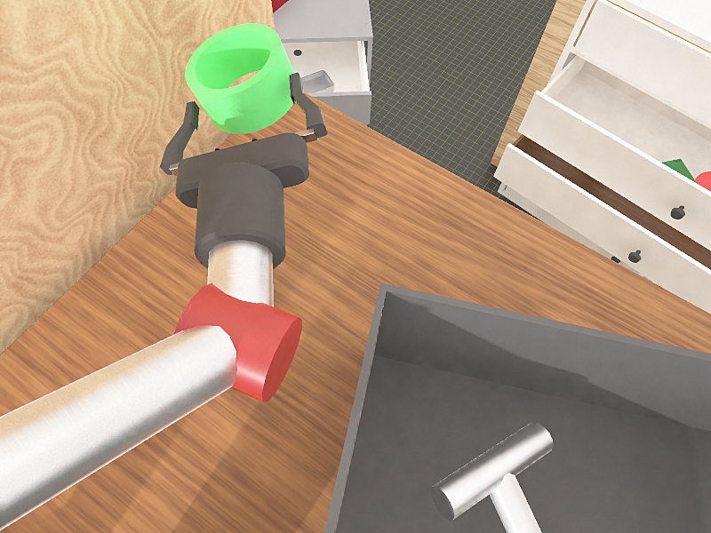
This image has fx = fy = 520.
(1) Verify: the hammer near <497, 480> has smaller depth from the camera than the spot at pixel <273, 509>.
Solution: yep
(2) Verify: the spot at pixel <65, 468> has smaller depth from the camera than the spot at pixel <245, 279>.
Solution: yep
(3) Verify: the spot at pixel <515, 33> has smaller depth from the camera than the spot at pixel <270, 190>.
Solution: nope
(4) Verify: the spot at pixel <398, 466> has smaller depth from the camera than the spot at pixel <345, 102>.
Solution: yep
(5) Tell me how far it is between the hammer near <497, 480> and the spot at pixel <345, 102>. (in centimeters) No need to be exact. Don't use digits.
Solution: one hundred centimetres
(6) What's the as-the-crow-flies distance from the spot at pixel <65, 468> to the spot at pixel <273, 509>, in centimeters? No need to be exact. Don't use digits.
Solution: twenty-eight centimetres
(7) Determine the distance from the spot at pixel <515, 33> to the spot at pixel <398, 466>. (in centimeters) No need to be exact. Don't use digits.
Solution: two hundred ten centimetres
